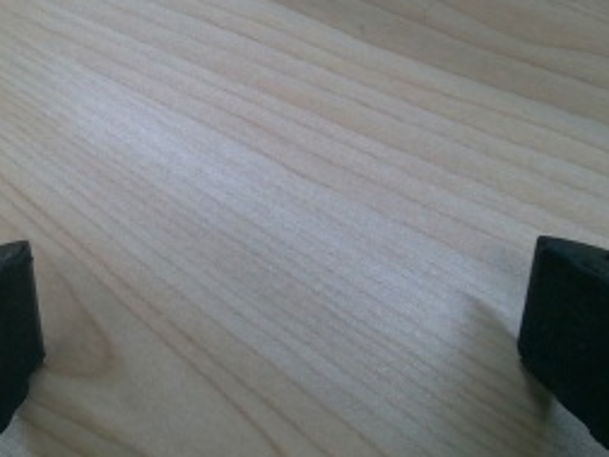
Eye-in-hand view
Is point [164, 431] or is point [99, 135] the farther one from the camera?
point [99, 135]
Can you tell how much farther the camera is from point [205, 133] than from point [427, 398] (cm)?
2.1 centimeters behind.
Determine whether point [22, 10] is positioned at a distance of less than 9.7 centimeters from the camera. Write 1 for yes and 0 for no.
0
how much farther is point [292, 164] compared to point [605, 390]
Measure in cm.
About 4.1 centimeters.
Can you estimate how far point [605, 390] is from point [164, 431] (cm)?
Estimated: 6.8 centimeters.
